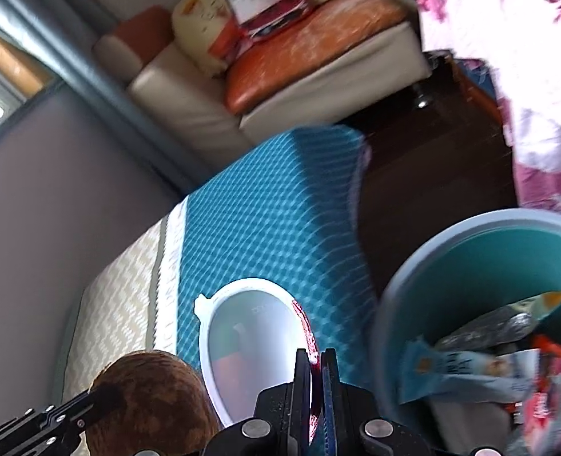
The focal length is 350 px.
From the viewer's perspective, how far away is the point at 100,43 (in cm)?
93.0

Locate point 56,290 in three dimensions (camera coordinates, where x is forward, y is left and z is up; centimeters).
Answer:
(68.5, 52.1, -12.4)

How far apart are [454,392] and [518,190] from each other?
0.343 m

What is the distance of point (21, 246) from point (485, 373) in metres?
0.876

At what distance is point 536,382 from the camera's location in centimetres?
21.5

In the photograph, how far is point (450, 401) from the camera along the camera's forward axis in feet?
0.833

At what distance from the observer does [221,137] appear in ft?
3.712

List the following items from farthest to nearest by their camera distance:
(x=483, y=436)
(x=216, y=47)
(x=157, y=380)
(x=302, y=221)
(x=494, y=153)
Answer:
(x=216, y=47)
(x=494, y=153)
(x=302, y=221)
(x=483, y=436)
(x=157, y=380)

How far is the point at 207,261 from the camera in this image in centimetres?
39.5

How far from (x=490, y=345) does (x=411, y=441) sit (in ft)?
0.878

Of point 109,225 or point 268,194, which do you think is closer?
point 268,194

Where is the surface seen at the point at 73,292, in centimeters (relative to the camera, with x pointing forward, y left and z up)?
(72.5, 49.7, -13.5)

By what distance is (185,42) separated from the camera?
3.950ft

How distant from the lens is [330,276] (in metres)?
0.275

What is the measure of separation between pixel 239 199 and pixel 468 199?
2.242ft

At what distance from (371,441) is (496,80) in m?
0.557

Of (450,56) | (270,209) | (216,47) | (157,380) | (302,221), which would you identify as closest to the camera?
(157,380)

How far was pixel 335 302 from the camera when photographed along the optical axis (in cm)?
25.5

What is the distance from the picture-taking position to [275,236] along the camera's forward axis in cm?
34.4

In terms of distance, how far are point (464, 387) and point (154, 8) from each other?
170.3 centimetres

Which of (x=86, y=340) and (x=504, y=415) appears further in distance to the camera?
(x=86, y=340)

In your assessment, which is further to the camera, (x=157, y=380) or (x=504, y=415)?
(x=504, y=415)

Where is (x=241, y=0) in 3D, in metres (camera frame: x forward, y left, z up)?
(1.131, 0.166, 0.868)
